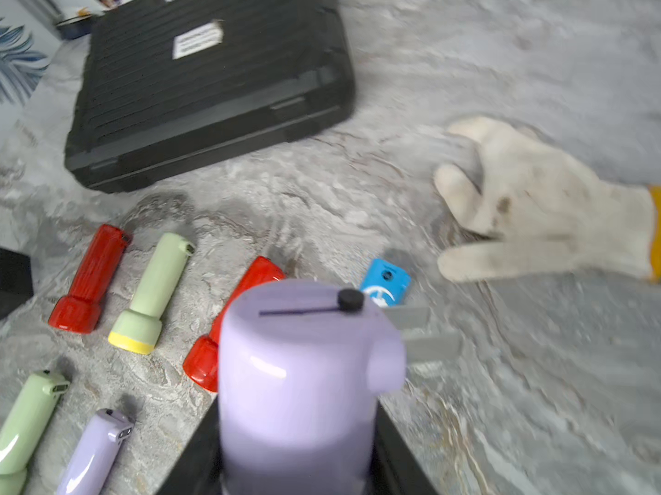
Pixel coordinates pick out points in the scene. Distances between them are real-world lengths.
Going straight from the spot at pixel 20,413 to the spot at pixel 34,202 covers 30.7 cm.
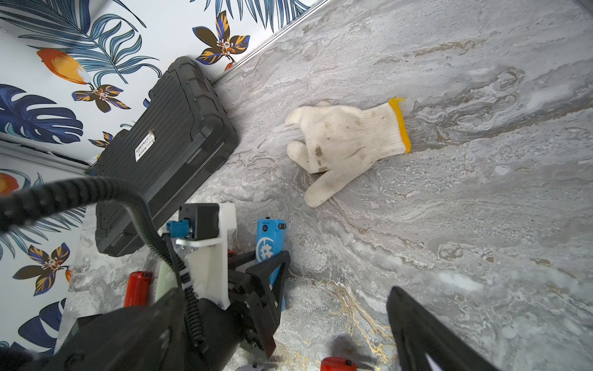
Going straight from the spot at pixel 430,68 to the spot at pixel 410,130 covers 8.7 cm.
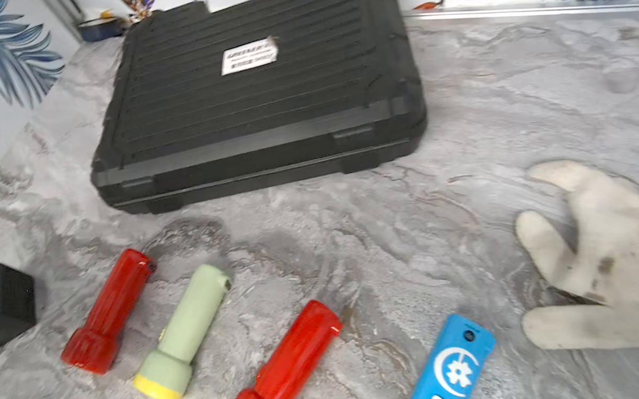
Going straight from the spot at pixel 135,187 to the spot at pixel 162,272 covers 9.3 cm.
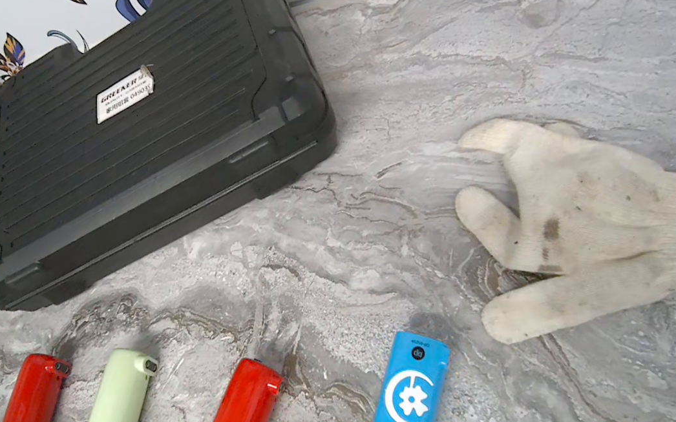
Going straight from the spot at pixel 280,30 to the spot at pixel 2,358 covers 41.6 cm.
